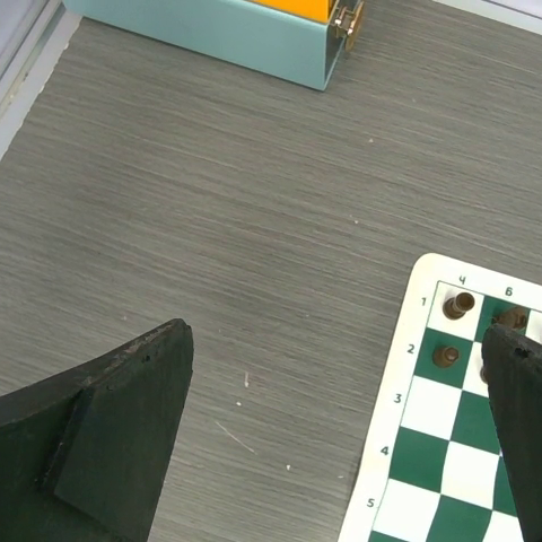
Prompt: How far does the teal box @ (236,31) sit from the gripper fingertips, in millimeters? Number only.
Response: 304

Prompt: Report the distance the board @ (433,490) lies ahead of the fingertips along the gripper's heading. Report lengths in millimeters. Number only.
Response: 18

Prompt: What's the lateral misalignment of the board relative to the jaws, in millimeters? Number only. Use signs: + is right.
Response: +64

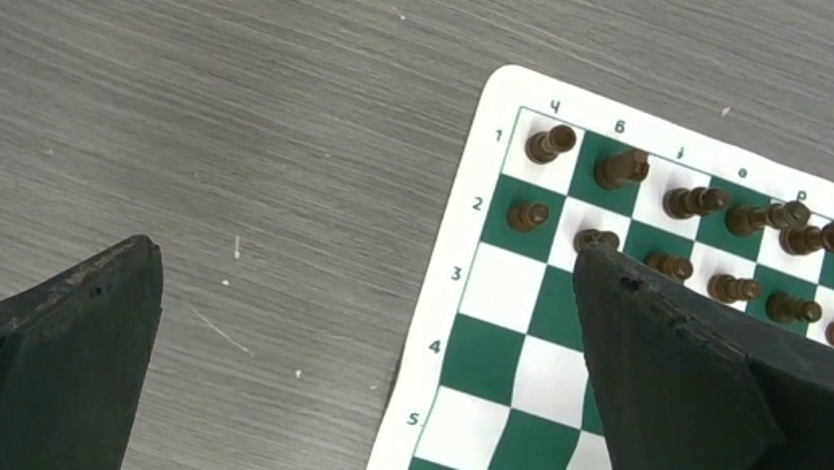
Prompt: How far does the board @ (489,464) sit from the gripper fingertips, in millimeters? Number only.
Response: 233

